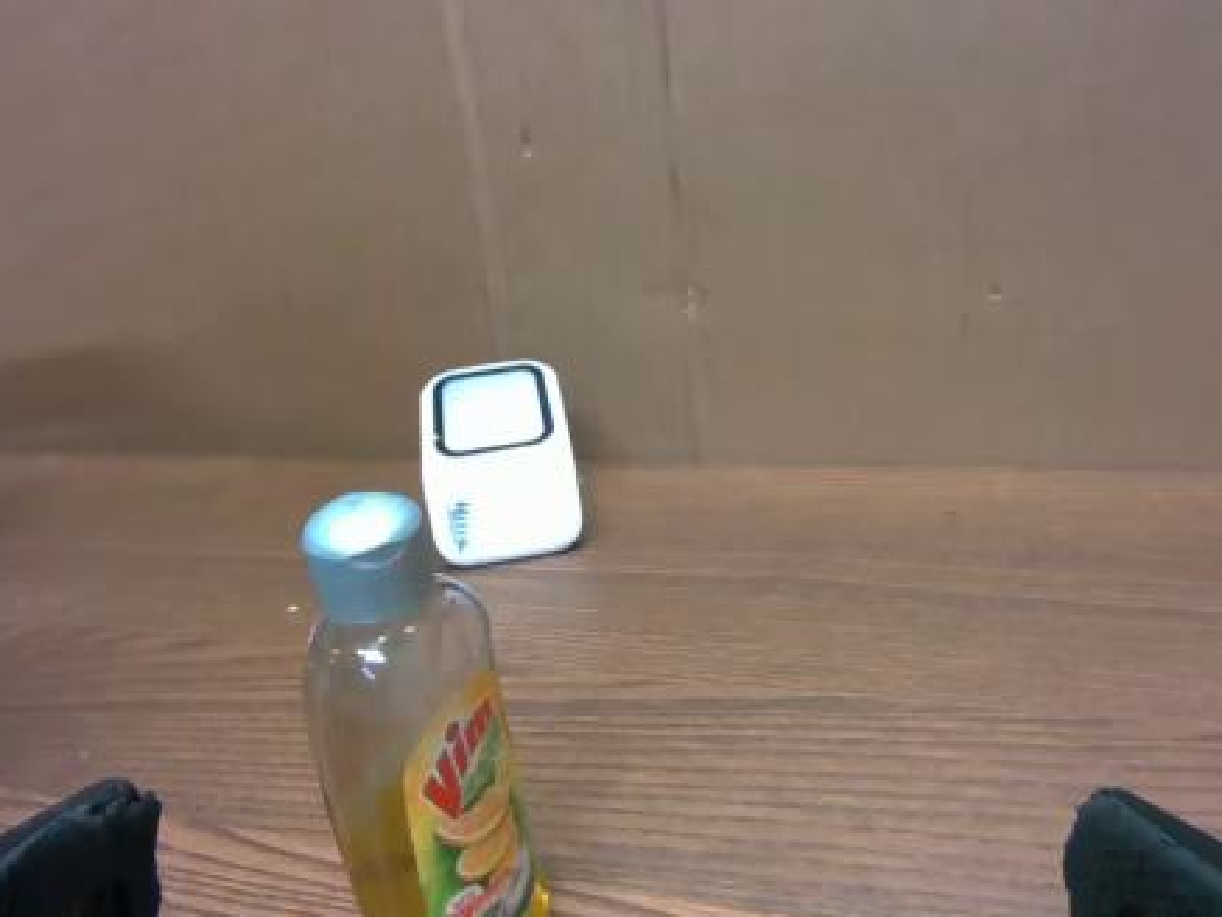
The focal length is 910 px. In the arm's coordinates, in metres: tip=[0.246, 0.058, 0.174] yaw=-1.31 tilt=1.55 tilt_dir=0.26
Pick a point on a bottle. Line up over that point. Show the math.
Bottle: pixel (409, 739)
Going straight down, the gripper lands: below the picture
Gap right in the picture ~ -0.068 m
Gap up in the picture ~ 0.117 m
Picture right, in the arm's axes = (cos(yaw), sin(yaw)) = (cos(-1.31), sin(-1.31)) = (0.258, -0.966)
Picture up, in the arm's axes = (-sin(yaw), cos(yaw)) = (0.966, 0.258)
Move = gap right * picture right + gap up * picture up = -0.068 * (0.258, -0.966) + 0.117 * (0.966, 0.258) = (0.095, 0.096) m
Goal = tip + move = (0.246, 0.058) + (0.095, 0.096) = (0.341, 0.154) m
Length of the move = sqrt(0.095**2 + 0.096**2) = 0.135 m
Lined up already (within 0.02 m)? 0.135 >= 0.02, so no
